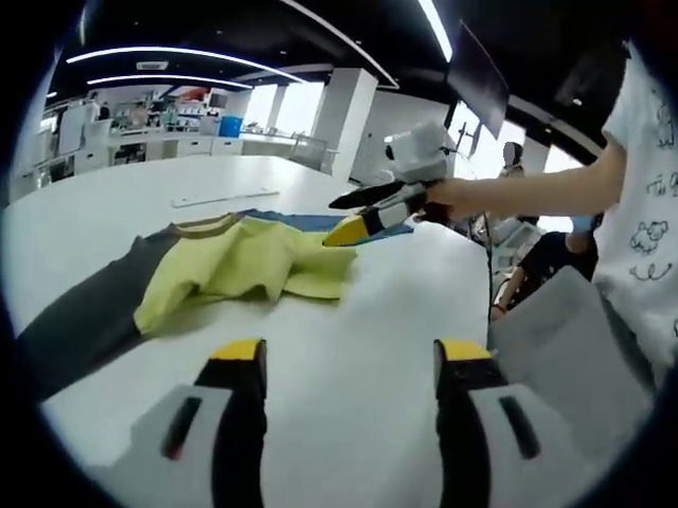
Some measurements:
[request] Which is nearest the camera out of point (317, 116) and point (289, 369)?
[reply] point (289, 369)
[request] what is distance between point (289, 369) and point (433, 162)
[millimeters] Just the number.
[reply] 275
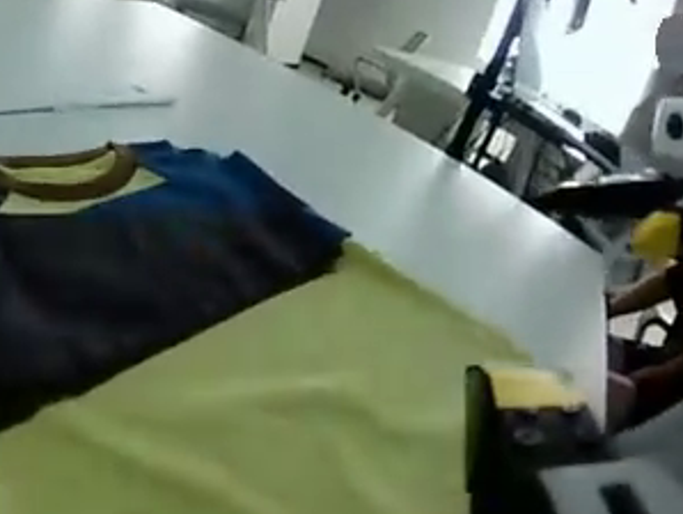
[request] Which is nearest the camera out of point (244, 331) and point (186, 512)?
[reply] point (186, 512)
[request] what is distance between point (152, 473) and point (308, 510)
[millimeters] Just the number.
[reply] 71
